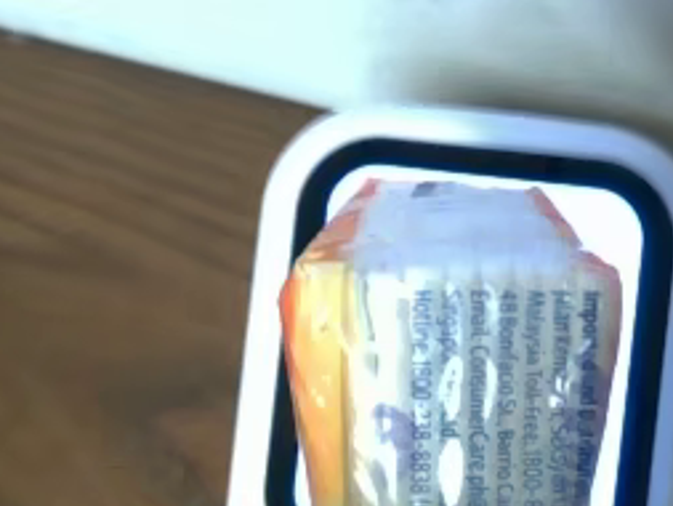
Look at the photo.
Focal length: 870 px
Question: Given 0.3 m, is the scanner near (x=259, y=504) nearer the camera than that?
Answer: Yes

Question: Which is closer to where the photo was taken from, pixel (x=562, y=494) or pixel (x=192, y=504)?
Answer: pixel (x=562, y=494)

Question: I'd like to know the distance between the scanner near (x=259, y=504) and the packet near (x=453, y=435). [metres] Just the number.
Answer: 0.115

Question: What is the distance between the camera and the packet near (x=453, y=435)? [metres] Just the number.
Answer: 0.060

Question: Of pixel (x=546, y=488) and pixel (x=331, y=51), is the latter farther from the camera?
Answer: Yes

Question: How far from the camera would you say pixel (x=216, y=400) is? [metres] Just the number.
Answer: 0.245

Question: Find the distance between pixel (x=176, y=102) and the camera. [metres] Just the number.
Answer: 0.284

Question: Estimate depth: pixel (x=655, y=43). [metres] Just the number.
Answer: 0.195

